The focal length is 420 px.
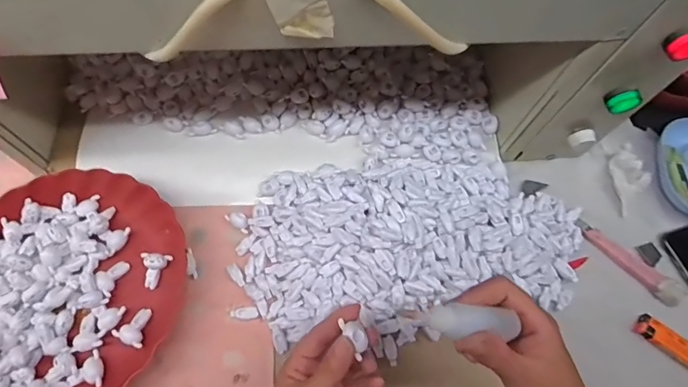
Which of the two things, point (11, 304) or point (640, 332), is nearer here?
point (11, 304)

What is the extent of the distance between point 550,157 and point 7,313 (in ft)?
2.030

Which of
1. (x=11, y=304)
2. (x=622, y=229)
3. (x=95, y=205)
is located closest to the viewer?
(x=11, y=304)

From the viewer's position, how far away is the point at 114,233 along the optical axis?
46.3cm

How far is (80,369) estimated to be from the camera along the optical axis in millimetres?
411

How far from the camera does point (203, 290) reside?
45.9cm

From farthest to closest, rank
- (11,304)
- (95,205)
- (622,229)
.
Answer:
(622,229) → (95,205) → (11,304)

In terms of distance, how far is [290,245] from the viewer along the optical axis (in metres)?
0.456

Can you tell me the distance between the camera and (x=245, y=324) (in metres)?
0.447

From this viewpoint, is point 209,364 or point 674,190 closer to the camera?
point 209,364

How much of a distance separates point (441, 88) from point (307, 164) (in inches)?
7.79

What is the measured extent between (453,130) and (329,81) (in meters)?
0.163

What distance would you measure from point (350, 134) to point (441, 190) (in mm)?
127

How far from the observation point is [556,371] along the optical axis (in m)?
0.308

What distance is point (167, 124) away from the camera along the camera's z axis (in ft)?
1.649

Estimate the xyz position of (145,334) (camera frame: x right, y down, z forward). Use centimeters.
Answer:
(-20.4, 14.4, 43.2)

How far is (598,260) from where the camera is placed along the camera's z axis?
0.503m

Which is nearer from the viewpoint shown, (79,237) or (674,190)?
(79,237)

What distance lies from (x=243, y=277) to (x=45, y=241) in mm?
213

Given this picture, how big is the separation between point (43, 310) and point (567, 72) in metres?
0.558

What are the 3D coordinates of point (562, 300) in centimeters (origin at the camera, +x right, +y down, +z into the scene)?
(22.9, 11.1, 47.3)

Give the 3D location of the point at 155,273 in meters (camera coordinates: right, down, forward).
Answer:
(-0.206, 0.087, 0.456)

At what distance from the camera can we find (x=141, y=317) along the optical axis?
432mm
